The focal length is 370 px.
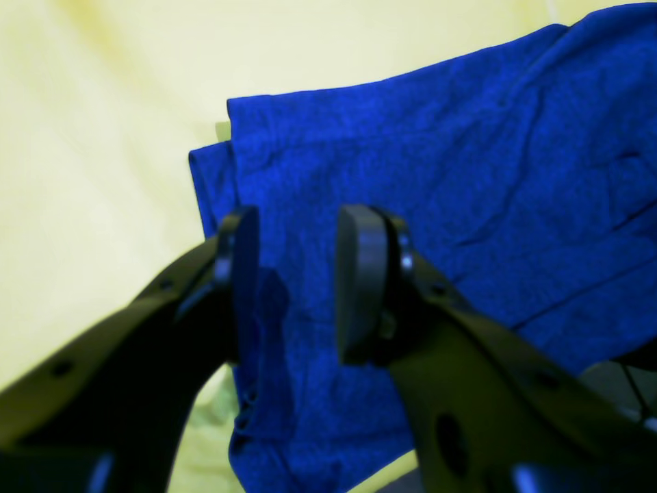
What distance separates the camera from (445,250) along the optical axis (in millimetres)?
204

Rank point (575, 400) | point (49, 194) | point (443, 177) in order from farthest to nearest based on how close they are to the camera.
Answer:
1. point (443, 177)
2. point (49, 194)
3. point (575, 400)

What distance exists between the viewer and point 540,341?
0.217 meters

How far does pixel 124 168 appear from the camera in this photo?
15.1cm

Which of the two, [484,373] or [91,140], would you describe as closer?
[484,373]

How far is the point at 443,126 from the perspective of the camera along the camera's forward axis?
206 millimetres

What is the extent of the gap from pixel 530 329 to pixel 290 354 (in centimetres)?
13.8

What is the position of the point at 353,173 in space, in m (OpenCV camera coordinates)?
(0.012, -0.036, 0.186)

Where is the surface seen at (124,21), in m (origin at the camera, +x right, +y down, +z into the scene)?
(-0.086, -0.095, 0.153)

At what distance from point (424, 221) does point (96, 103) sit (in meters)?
0.161

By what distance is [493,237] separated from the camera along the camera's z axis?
0.214 meters

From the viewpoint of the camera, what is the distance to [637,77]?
0.244 metres

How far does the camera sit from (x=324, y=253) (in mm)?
177

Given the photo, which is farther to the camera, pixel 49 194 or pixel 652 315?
pixel 652 315

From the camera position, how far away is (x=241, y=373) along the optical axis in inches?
6.40

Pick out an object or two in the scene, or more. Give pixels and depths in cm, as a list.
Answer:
- T-shirt [481,170]: 21.3 cm

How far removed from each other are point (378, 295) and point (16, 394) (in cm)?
7.0

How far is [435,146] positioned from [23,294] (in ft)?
0.662
